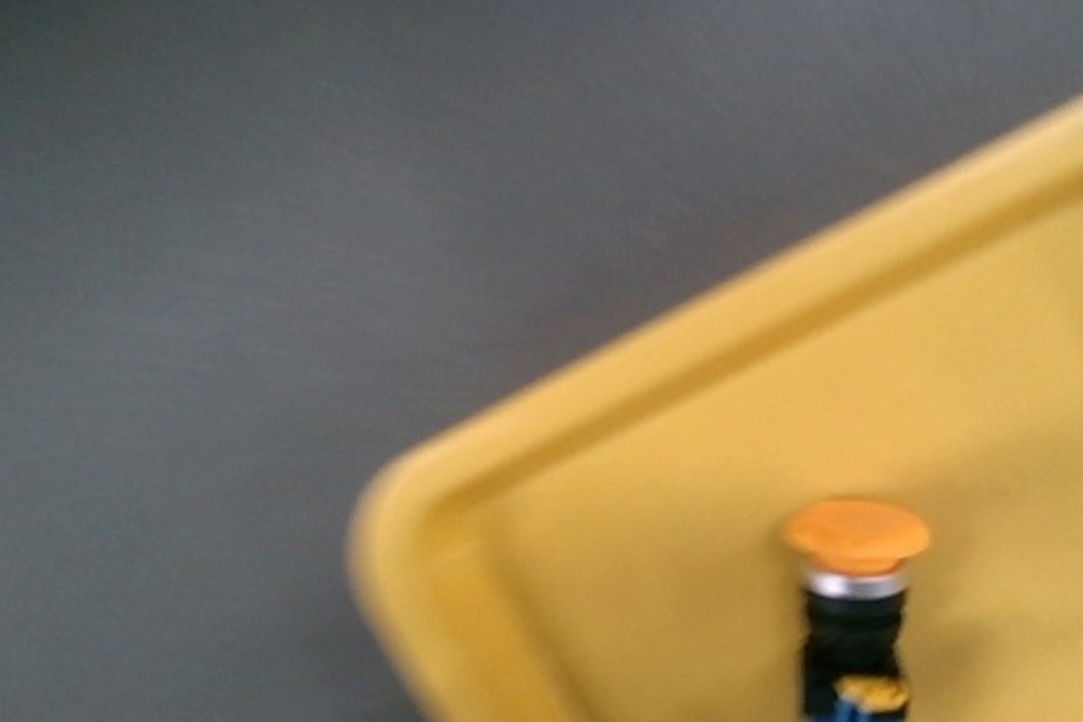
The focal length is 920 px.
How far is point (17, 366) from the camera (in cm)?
29.7
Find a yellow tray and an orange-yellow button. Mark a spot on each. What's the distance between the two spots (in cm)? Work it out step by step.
Yellow tray: pixel (1081, 350), depth ≈ 25.2 cm
Orange-yellow button: pixel (849, 535), depth ≈ 24.8 cm
Difference in the image plane ≈ 8.2 cm
Depth difference = 25.2 - 24.8 = 0.4 cm
Total distance = √(difference in the image plane² + depth difference²) = √(8.2² + 0.4²) = 8.2 cm
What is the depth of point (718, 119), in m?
0.254
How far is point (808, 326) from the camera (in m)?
0.253
